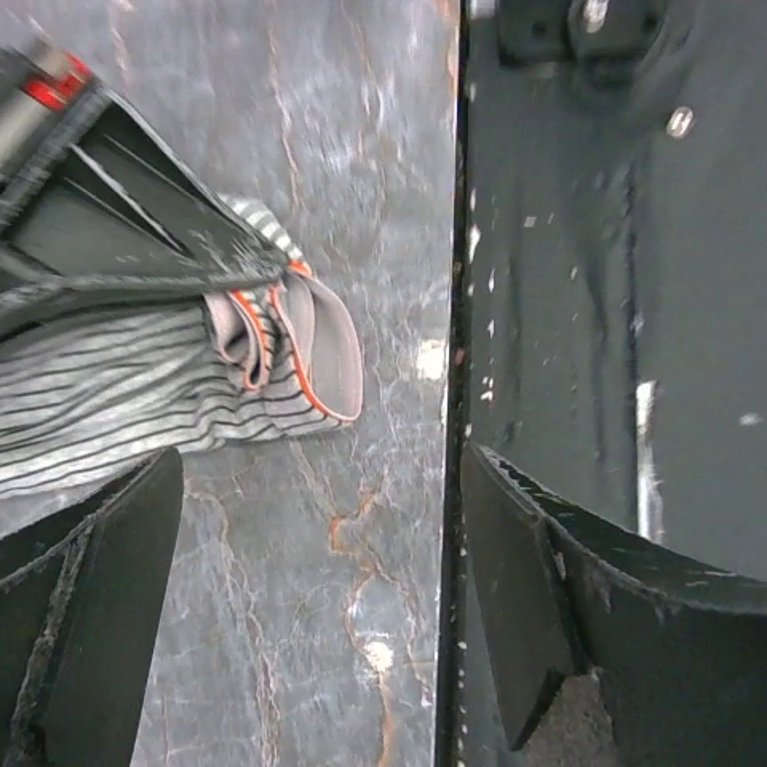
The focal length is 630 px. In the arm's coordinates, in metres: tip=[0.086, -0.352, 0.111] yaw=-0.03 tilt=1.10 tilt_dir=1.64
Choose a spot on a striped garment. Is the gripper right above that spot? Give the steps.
Striped garment: at (48, 408)
Where the gripper would land: (368, 485)
Error right in the image ≈ -0.126 m
Error up in the image ≈ 0.031 m
Image right, in the arm's axes = (cos(yaw), sin(yaw)) = (cos(-0.03), sin(-0.03)) = (1.000, -0.030)
Image up, in the arm's axes = (-sin(yaw), cos(yaw)) = (0.030, 1.000)
Move = error right × image right + error up × image up = -0.126 × (1.000, -0.030) + 0.031 × (0.030, 1.000) = (-0.125, 0.035) m
Target = tip + move = (0.086, -0.352) + (-0.125, 0.035) = (-0.039, -0.317) m
Distance to move = √((-0.125)² + 0.035²) = 0.130 m
Lined up (within 0.02 m)? 0.130 ≥ 0.02, so no
